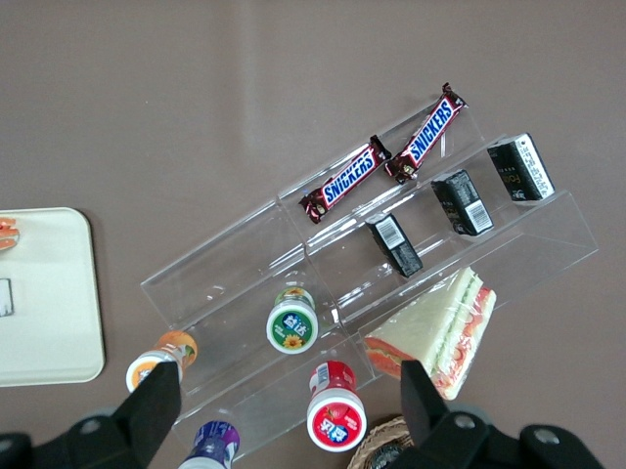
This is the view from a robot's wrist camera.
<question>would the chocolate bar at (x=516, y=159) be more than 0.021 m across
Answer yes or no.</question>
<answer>Yes.</answer>
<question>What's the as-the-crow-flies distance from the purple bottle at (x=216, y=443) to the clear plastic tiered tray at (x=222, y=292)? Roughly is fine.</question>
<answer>0.22 m.</answer>
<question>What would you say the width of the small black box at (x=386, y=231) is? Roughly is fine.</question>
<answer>0.03 m.</answer>
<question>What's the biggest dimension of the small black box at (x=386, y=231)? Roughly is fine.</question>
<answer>0.08 m.</answer>
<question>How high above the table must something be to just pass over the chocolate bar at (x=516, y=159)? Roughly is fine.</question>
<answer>0.14 m.</answer>
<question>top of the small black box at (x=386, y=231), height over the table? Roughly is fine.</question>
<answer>0.14 m.</answer>
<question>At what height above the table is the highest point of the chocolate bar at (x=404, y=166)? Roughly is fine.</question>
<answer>0.05 m.</answer>
